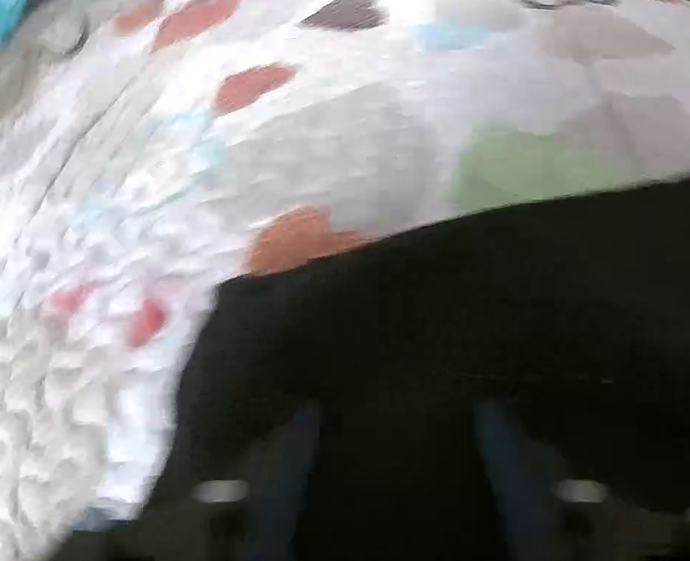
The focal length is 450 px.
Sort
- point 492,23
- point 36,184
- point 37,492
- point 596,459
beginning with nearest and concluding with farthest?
point 596,459
point 37,492
point 36,184
point 492,23

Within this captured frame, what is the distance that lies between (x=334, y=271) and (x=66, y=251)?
0.16 metres

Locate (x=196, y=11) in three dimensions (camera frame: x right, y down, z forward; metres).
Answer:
(-0.160, -0.273, 0.386)

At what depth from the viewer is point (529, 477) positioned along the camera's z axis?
0.268 ft

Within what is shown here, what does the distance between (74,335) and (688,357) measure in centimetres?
22.7

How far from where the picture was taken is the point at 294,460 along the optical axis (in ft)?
0.32

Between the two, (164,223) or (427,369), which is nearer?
(427,369)

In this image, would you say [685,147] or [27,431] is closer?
[27,431]

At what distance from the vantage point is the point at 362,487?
0.11 m

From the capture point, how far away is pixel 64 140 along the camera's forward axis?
0.28 meters

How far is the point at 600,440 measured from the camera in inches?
4.05

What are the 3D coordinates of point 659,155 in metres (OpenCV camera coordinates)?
(0.153, -0.063, 0.177)

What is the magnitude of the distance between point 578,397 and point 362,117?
0.18 m

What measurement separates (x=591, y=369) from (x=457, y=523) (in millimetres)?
57

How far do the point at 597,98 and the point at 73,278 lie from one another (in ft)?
0.96

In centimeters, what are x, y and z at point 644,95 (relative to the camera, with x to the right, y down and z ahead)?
(17.2, -11.1, 20.7)

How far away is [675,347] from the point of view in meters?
0.11

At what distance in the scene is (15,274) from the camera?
0.671ft

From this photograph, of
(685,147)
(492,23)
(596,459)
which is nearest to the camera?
(596,459)

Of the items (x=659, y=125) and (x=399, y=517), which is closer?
(x=399, y=517)

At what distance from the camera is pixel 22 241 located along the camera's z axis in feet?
0.73

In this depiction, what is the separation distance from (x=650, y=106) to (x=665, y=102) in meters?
0.01

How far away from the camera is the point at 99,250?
203 millimetres
